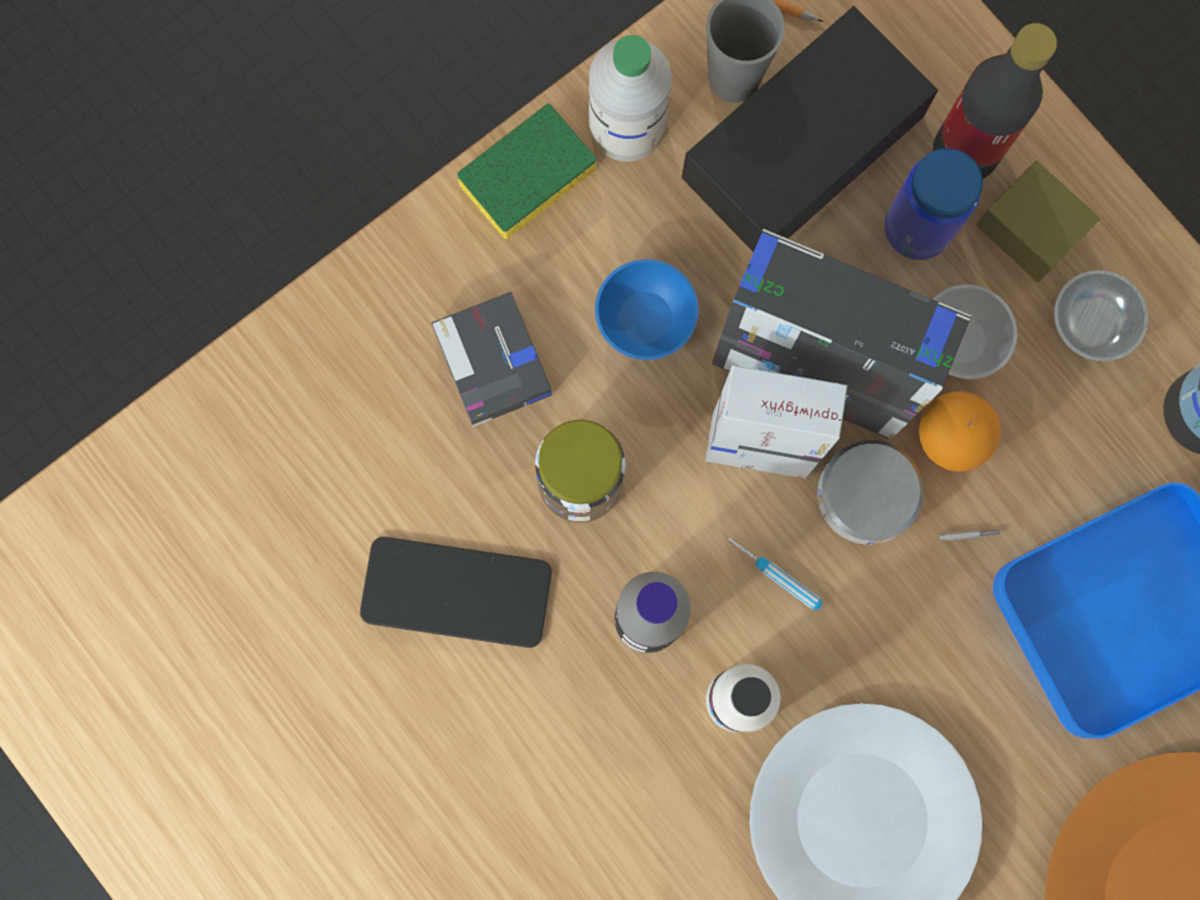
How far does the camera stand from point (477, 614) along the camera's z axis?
1388 millimetres

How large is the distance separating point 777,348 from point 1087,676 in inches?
15.33

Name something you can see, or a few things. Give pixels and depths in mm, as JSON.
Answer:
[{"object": "box", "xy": [808, 131], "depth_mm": 1404}, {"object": "bowl", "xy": [646, 309], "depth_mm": 1438}]

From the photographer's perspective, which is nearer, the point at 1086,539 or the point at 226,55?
the point at 1086,539

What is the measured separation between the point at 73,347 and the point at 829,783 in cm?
130.9

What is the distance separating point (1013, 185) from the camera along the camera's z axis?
1.418 m

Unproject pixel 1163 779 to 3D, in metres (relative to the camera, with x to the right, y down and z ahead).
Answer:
(0.462, 0.270, 1.366)

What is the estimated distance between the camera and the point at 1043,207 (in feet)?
4.642

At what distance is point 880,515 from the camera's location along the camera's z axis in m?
1.378

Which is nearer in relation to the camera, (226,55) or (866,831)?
(866,831)

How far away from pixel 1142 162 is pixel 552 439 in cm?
131.4

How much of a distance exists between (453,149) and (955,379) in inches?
41.40

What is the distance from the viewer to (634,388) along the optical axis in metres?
1.430

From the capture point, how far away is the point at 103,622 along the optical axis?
1.392 m

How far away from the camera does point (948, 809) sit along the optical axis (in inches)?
53.60

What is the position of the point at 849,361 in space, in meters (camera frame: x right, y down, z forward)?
(0.187, -0.066, 1.251)

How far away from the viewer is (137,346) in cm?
223.4

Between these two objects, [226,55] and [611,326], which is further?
[226,55]
